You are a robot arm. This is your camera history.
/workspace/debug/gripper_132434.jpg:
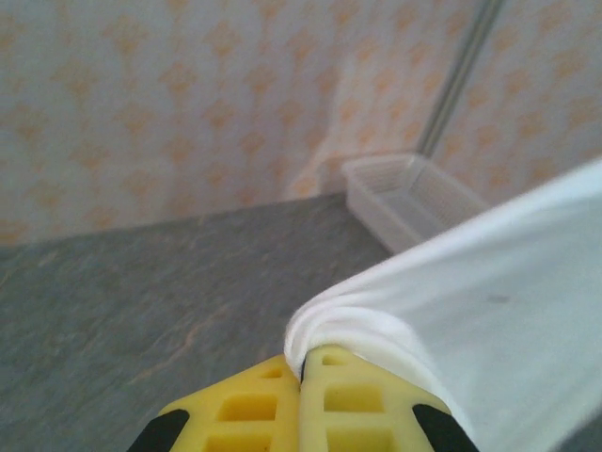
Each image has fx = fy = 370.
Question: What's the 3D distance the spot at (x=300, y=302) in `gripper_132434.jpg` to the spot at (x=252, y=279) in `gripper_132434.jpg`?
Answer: Looks like 3.8 in.

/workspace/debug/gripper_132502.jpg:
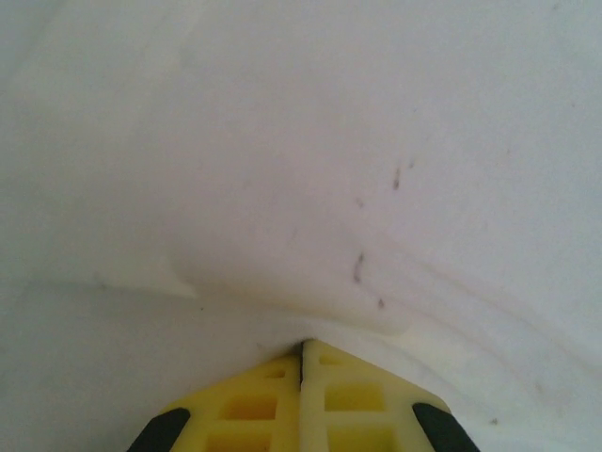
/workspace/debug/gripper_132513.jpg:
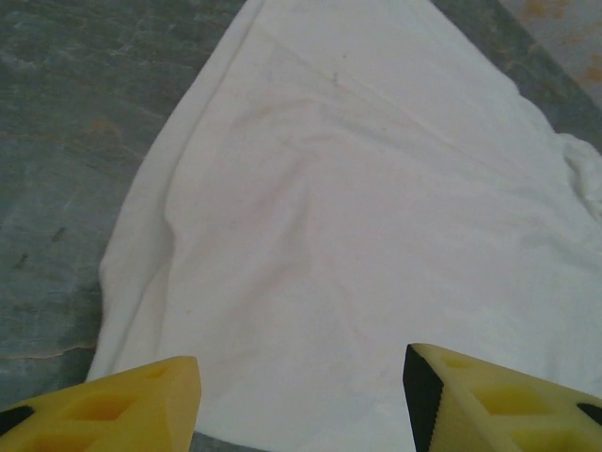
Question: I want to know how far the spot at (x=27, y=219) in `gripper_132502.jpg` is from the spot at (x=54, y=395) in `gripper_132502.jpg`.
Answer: Around 1.4 in, point to point.

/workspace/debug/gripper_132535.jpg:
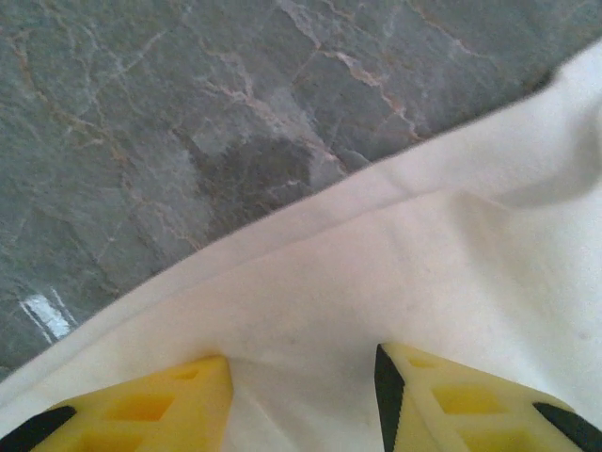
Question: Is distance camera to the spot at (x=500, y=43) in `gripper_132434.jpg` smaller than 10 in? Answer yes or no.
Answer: No

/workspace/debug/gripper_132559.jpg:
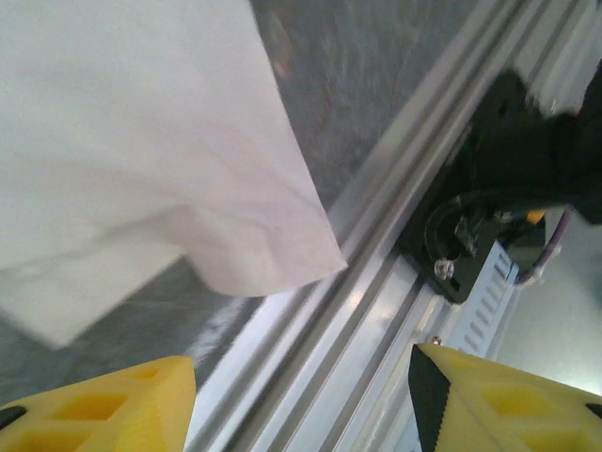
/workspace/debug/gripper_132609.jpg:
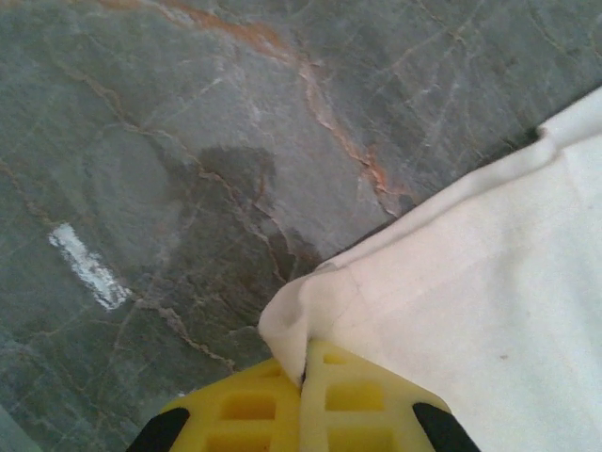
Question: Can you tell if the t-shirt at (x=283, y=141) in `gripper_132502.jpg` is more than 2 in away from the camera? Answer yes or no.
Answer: Yes

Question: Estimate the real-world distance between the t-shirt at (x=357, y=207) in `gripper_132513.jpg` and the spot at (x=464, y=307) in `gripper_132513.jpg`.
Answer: Looks like 5.9 in.

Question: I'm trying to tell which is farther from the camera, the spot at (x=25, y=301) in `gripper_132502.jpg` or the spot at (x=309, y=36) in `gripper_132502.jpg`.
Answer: I'd go with the spot at (x=309, y=36) in `gripper_132502.jpg`.

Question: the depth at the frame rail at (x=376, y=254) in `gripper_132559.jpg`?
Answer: Close to 9.1 in.

